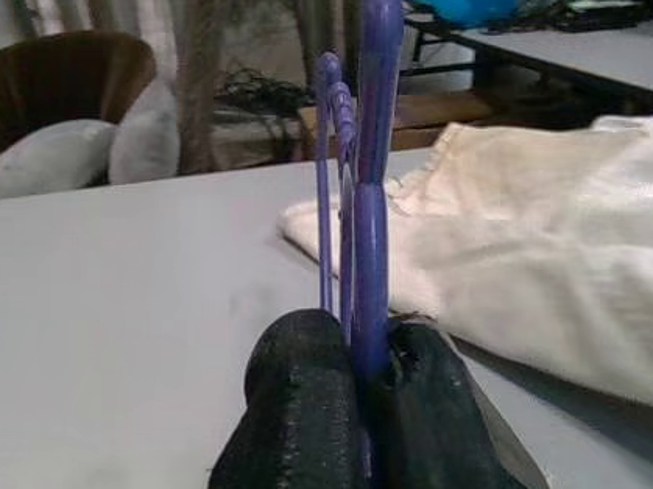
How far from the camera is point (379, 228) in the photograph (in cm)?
8.2

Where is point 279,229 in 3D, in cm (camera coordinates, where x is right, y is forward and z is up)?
(-3.9, 50.0, 1.1)

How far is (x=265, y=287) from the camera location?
0.423 m

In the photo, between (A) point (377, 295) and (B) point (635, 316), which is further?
(B) point (635, 316)

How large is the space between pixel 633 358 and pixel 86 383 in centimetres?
27.6

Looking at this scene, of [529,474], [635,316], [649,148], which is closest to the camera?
[529,474]

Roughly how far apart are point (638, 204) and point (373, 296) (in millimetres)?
304

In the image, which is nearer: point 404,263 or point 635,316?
point 635,316

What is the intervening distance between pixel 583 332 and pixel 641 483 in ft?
0.225

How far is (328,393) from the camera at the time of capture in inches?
2.77

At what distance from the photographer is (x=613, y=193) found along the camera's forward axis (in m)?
0.359

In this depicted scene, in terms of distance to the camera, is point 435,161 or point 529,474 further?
point 435,161

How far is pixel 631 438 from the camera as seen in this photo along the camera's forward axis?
0.875ft

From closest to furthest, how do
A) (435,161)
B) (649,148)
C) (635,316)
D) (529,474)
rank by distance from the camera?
(529,474), (635,316), (649,148), (435,161)

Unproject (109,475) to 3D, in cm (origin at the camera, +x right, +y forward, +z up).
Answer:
(-10.0, 27.8, -10.7)

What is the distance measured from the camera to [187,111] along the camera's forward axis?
47.56 inches

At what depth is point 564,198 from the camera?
0.378m

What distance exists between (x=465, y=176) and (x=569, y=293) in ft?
0.671

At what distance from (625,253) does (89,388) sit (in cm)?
28.7

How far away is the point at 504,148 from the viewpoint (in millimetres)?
490

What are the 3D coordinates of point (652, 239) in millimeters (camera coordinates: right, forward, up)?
(163, 322, 2)

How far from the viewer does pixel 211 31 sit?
3.839 ft
